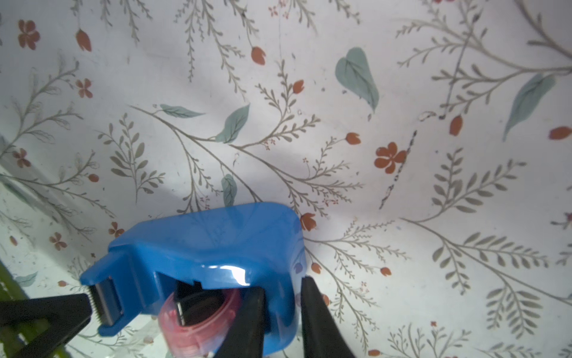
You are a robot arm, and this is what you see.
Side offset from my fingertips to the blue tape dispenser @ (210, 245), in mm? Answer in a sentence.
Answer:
It's 37 millimeters left.
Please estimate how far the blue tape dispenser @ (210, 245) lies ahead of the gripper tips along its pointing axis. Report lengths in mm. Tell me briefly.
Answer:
12 millimeters forward.
